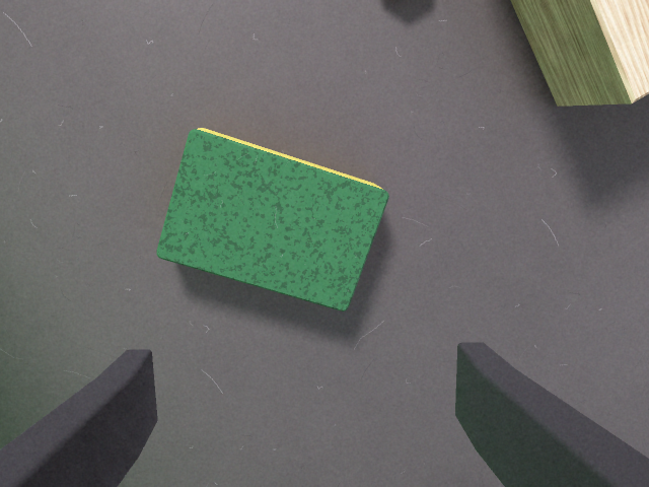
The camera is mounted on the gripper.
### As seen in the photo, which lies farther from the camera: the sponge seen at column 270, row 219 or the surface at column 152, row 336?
The surface at column 152, row 336

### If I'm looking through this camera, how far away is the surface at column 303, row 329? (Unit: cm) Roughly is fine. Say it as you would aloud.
Thirty centimetres

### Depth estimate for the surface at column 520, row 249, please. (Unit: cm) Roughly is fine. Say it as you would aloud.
Thirty-one centimetres

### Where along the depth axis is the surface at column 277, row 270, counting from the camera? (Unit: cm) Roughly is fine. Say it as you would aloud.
Twenty-six centimetres

